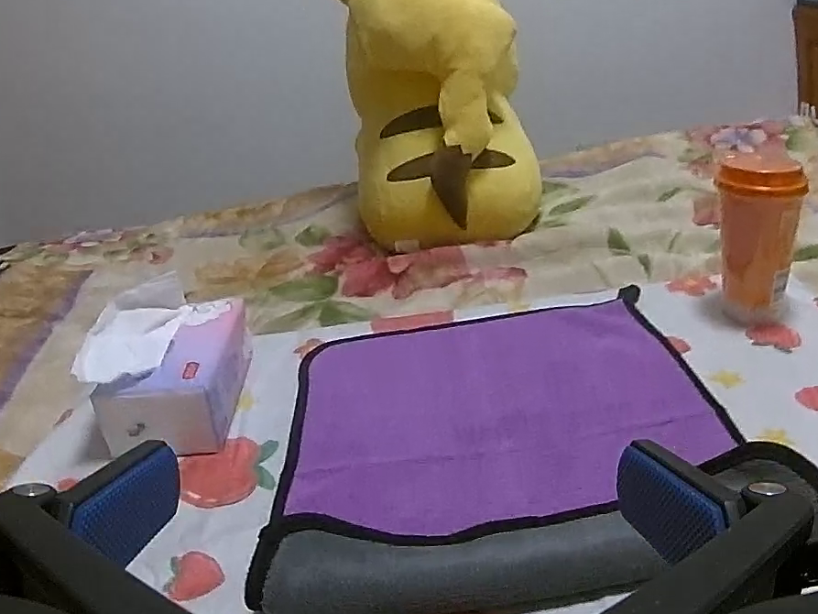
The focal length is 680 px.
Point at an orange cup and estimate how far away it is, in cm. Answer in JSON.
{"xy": [760, 190], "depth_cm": 47.2}
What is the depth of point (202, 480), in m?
0.426
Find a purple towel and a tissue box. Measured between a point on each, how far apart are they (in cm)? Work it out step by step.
Purple towel: pixel (465, 430), depth ≈ 44.3 cm
Tissue box: pixel (185, 405), depth ≈ 44.0 cm
Difference in the image plane ≈ 18.9 cm
Depth difference = 44.3 - 44.0 = 0.3 cm
Distance = √(difference in the image plane² + depth difference²) = √(18.9² + 0.3²) = 18.9 cm
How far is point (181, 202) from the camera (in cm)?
180.8
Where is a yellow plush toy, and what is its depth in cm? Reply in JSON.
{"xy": [444, 157], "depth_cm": 75.9}
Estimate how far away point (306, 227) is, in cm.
96.5
